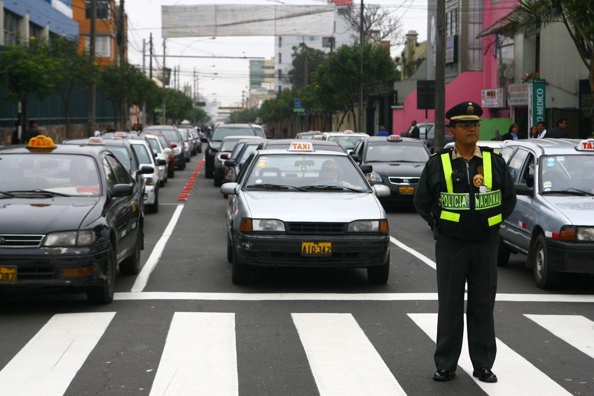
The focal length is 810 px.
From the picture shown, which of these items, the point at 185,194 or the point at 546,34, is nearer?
the point at 185,194

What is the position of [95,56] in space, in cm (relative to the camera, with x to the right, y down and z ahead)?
(-934, -657, 3734)

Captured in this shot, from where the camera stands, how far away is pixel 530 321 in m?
7.43

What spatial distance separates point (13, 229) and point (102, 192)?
133cm

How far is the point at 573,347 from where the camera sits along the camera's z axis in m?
6.52

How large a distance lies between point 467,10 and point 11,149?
34.5 meters

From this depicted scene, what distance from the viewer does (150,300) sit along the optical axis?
26.8 feet

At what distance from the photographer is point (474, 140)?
536 centimetres

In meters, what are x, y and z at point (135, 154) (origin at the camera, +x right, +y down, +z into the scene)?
(-3.09, -0.83, 15.39)

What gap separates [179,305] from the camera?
7.93 m

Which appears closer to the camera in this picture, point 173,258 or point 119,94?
point 173,258

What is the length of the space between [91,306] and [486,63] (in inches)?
1298

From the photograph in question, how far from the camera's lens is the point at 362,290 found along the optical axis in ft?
28.8

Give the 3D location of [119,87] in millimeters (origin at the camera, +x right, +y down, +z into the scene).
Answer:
(-10963, -6810, 49719)

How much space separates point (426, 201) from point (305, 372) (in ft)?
4.82

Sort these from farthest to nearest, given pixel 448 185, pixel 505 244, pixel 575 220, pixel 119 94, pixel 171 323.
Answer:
pixel 119 94 → pixel 505 244 → pixel 575 220 → pixel 171 323 → pixel 448 185

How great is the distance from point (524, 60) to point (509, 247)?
22488 millimetres

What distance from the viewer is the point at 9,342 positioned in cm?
645

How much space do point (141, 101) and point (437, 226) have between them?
57.1 metres

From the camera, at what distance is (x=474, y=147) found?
5457 mm

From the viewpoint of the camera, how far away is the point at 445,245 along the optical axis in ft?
18.0

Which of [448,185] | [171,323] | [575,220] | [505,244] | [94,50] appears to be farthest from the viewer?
[94,50]

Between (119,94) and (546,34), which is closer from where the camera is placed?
(546,34)
